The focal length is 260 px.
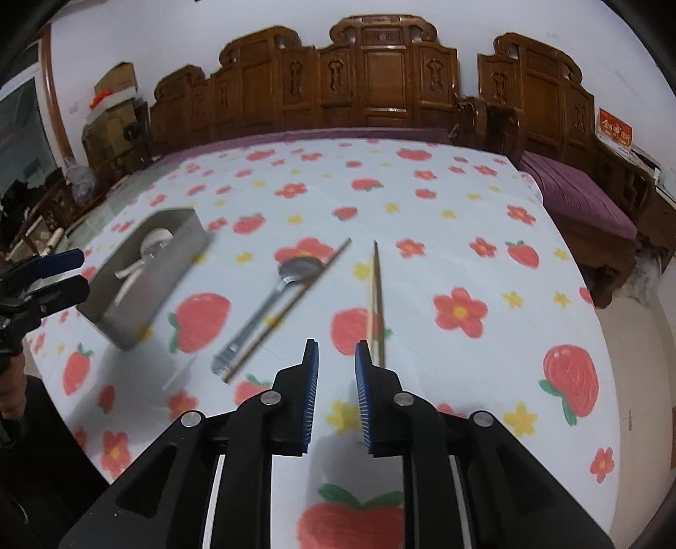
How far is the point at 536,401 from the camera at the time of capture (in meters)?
0.152

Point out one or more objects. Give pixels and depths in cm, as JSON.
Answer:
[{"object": "dark chopstick", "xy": [296, 300], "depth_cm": 25.5}, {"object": "metal spoon", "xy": [271, 295], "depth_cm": 26.2}]

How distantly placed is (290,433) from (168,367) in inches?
8.42

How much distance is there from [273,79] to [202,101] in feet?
1.801

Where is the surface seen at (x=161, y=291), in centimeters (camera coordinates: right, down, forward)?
(-21.2, 0.8, 26.5)

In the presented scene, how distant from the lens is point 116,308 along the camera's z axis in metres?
0.201

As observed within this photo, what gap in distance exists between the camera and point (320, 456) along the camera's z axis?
0.505ft

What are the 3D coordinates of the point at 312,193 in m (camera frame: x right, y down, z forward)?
(-0.039, -0.150, 0.406)

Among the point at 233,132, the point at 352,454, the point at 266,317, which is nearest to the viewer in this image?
the point at 352,454

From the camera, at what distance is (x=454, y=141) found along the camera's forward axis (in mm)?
859

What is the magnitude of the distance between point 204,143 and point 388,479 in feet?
6.111

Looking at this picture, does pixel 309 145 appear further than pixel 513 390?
Yes

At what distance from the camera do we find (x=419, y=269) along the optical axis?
0.267 metres

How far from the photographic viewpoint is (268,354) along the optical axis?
216 mm

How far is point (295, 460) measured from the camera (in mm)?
153

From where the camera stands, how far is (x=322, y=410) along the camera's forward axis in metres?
0.178

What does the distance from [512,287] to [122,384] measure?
43.6 cm

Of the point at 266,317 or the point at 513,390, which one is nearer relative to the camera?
the point at 513,390
